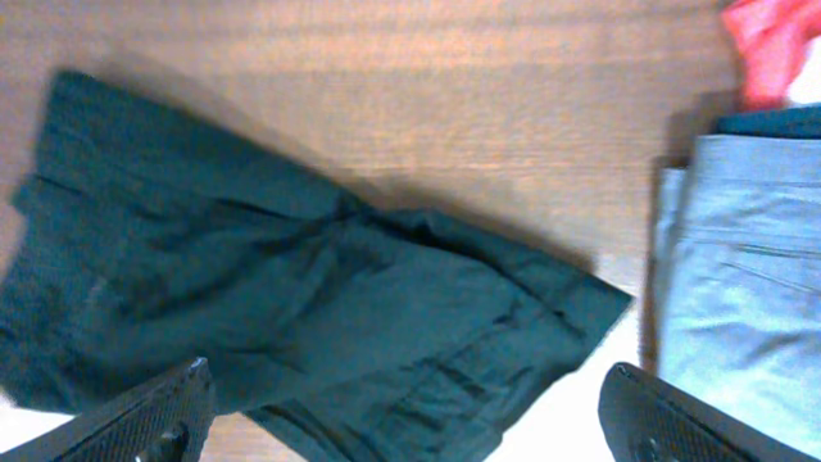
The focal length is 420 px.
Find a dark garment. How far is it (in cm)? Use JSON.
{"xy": [386, 326], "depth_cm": 36.2}
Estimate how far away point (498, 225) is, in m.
0.39
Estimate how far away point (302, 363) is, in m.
0.37
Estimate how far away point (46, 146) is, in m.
0.39
